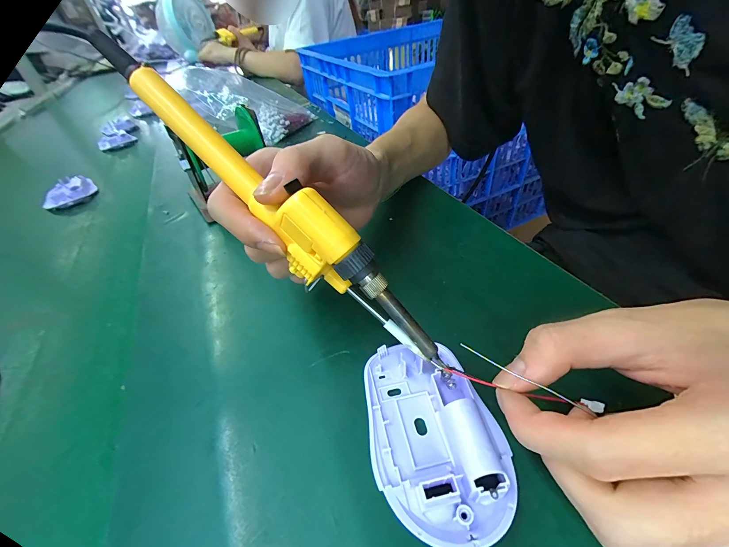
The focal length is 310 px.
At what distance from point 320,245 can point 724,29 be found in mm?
226

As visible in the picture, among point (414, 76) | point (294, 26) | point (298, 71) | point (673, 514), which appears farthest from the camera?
point (298, 71)

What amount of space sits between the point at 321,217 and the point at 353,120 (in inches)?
21.12

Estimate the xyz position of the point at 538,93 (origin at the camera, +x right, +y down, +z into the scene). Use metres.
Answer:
(0.148, -0.154, 0.267)

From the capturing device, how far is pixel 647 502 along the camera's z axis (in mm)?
97

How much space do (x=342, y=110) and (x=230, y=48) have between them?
549mm

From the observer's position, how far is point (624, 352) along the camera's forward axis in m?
0.130

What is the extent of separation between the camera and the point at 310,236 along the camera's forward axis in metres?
0.143

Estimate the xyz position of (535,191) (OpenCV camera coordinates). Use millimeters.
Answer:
(407, -196, 745)

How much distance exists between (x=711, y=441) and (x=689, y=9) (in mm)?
209

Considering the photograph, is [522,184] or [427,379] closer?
[427,379]

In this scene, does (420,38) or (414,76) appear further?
(420,38)

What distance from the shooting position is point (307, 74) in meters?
0.728

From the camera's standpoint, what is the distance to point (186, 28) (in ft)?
3.388

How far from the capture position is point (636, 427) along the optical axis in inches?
3.85

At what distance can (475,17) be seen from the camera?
0.832 ft

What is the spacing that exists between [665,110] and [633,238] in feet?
0.347

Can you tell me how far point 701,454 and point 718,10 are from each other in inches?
8.15

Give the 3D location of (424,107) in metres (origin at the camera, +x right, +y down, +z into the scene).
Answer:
(0.073, -0.201, 0.378)

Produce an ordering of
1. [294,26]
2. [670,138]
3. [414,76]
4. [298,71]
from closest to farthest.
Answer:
[670,138]
[414,76]
[294,26]
[298,71]

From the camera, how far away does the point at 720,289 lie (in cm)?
21.6

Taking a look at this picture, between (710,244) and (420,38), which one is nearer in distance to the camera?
(710,244)

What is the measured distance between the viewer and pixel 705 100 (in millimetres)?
178
